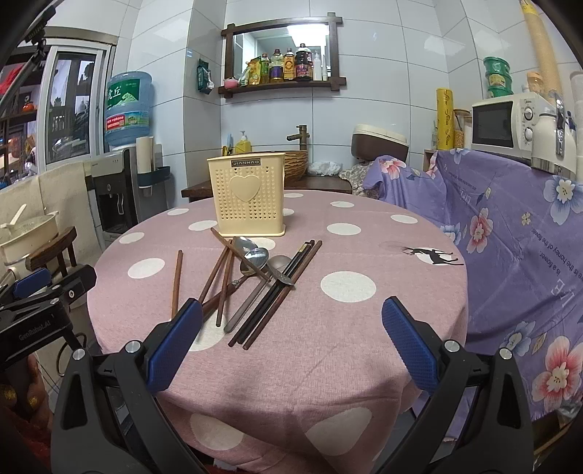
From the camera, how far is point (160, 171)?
0.897m

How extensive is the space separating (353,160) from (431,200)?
584 mm

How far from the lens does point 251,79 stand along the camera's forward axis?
1065mm

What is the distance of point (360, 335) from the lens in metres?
0.196

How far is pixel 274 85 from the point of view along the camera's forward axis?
107.7 cm

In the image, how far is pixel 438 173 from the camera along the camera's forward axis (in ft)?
3.013

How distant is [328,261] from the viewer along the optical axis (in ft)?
1.099

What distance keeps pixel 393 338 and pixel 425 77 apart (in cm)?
154.0

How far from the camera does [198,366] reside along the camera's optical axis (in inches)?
6.34

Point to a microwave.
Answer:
[499,124]

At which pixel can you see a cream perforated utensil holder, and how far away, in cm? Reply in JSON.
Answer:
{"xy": [248, 193], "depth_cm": 39.8}

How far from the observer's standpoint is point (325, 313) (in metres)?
0.231

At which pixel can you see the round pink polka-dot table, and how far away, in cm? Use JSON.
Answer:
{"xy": [364, 328], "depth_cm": 20.4}

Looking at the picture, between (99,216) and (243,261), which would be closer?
(243,261)

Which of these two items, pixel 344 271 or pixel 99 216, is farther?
pixel 99 216

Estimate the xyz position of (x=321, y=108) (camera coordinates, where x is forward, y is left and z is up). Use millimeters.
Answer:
(1157, -171, 744)

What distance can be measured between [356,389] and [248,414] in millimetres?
85

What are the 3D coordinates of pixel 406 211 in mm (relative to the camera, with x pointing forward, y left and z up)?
(578, -325, 68)

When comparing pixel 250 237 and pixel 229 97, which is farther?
pixel 229 97

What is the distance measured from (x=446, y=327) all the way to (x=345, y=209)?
1.456 ft
